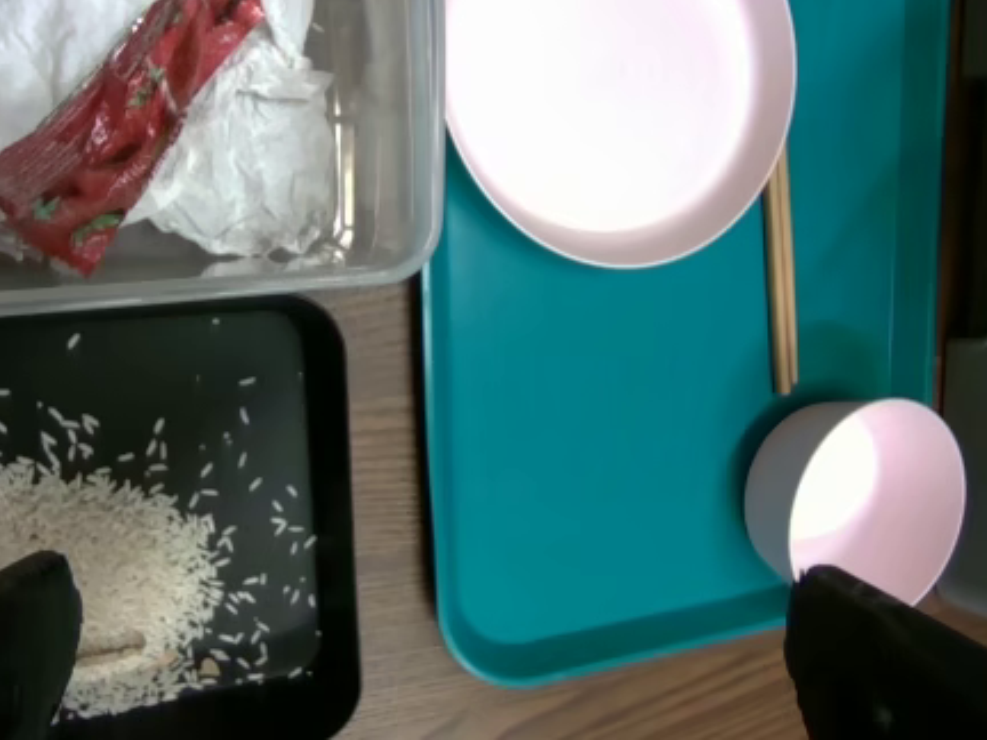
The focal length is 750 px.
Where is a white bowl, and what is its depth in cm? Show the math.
Location: (857, 480)
Endpoints: (751, 470), (962, 513)
Size in the image = √((962 - 751)² + (513 - 470)²) = 215 px
Physical size ≈ 11.8 cm
Depth = focal length · physical size / size in the image = 750 · 11.8 / 215 = 41.2 cm
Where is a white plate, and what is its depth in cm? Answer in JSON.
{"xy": [620, 30], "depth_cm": 35.4}
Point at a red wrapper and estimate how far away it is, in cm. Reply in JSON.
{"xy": [71, 177], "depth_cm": 24.3}
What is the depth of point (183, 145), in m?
0.282
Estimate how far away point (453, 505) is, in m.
0.352
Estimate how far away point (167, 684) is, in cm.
31.7
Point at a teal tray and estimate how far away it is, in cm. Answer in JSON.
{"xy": [604, 409], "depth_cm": 37.4}
